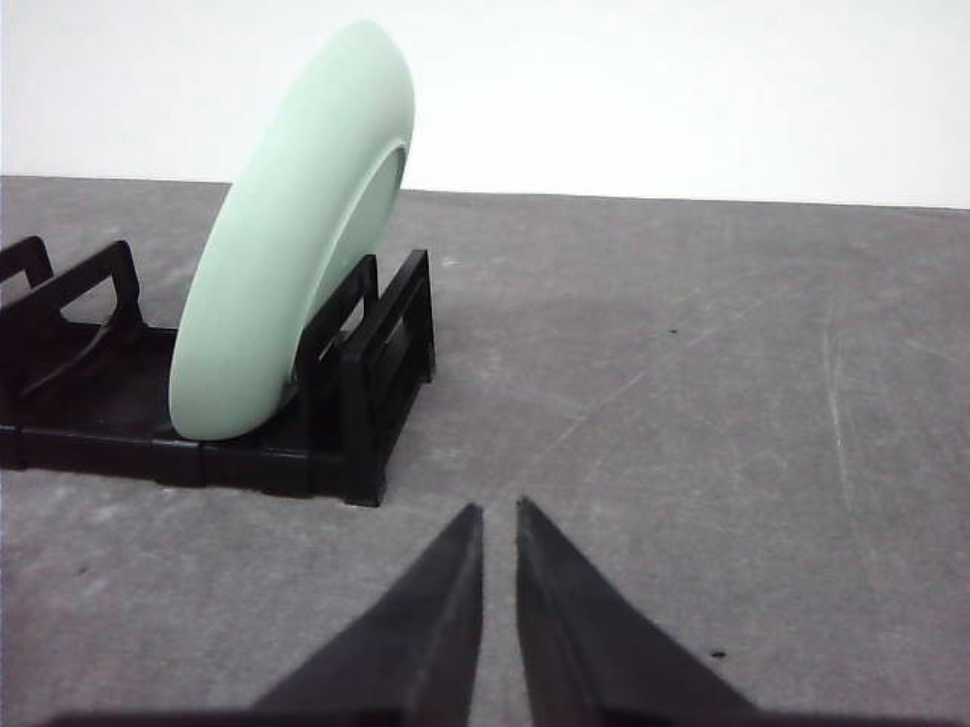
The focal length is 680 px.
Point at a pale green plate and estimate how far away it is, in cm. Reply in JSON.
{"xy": [311, 200], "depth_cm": 23.4}
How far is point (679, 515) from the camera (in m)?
0.305
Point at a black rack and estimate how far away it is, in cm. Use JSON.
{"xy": [82, 385], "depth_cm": 37.7}
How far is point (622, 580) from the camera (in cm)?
27.3
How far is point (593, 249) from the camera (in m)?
0.578
